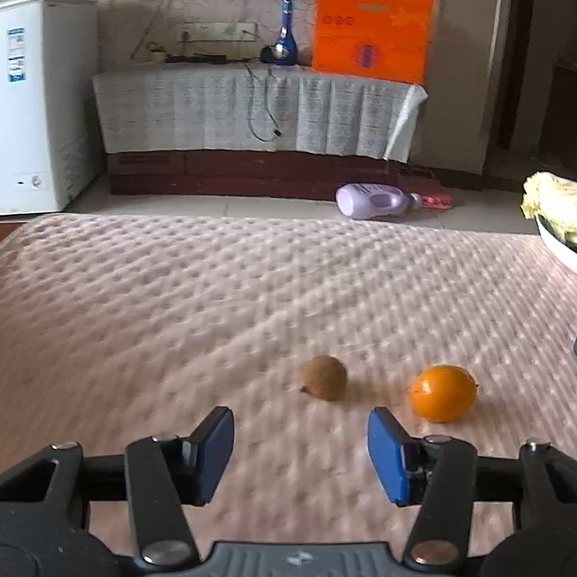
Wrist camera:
will need to grip the small brown fruit located at (324,377), how wide is it
=> 2.8 centimetres.
Camera-to-orange fruit located at (443,394) range?
=> 23.7 centimetres.
Distance of the pink quilted bed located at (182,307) from the lens?
=> 32.1 centimetres.
